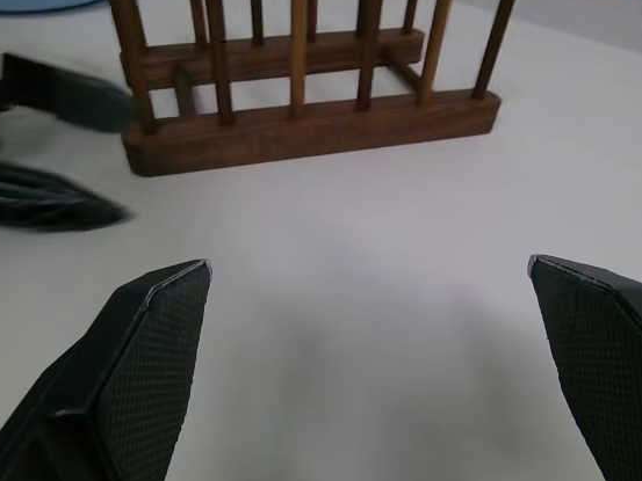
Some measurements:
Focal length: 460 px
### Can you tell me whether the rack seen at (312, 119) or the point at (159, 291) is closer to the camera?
the point at (159, 291)

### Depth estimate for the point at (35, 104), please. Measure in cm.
approx. 25.8 centimeters

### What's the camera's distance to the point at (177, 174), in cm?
approx. 24.6 centimeters

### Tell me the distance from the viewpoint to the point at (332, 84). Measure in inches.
approx. 13.2 inches

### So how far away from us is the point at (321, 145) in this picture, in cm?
approx. 25.9 centimeters

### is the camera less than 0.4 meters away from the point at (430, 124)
yes

